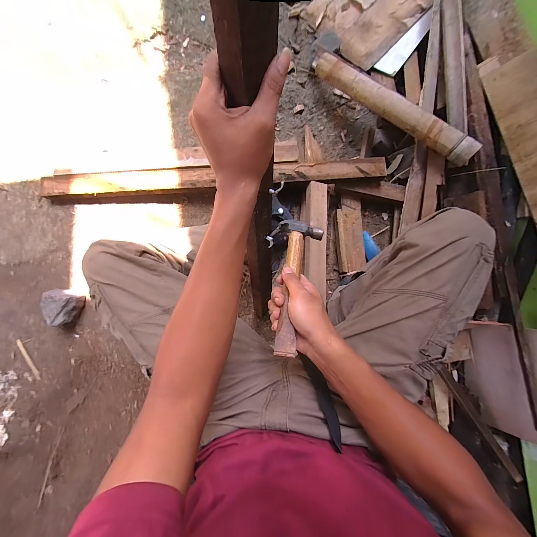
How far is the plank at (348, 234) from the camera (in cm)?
79.8
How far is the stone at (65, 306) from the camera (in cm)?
70.6
